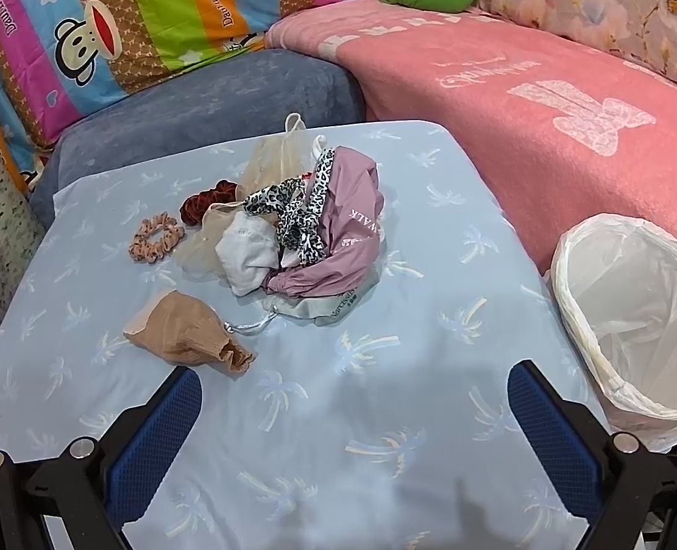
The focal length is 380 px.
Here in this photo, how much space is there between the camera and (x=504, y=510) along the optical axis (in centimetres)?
20.5

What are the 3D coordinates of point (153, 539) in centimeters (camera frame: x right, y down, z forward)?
(-14.2, 20.1, 20.6)

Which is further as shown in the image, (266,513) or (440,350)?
(440,350)

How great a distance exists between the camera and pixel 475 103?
51.3cm

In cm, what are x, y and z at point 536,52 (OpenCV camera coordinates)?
(46.2, -52.1, 67.7)

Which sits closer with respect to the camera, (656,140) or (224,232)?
(224,232)

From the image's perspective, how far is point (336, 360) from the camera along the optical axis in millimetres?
301

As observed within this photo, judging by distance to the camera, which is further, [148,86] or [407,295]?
[148,86]

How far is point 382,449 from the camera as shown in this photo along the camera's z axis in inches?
9.82

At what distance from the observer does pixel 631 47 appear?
64.3 cm

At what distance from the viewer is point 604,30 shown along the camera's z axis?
2.230 feet

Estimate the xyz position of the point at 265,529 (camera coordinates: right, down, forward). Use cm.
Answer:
(-5.3, 17.8, 21.5)

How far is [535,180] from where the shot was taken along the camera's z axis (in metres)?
0.471

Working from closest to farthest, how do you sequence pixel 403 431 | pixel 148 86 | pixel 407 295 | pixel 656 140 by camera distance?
1. pixel 403 431
2. pixel 407 295
3. pixel 656 140
4. pixel 148 86

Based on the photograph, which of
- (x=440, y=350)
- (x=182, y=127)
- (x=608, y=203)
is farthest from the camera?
(x=182, y=127)

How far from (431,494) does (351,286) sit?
17.7 cm

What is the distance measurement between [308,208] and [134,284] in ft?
0.733

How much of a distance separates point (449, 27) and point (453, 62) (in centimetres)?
29.6

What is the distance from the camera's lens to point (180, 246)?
409 mm

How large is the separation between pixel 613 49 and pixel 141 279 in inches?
48.12

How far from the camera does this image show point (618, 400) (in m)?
0.226

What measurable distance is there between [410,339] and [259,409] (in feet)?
0.445

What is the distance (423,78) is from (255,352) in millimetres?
543
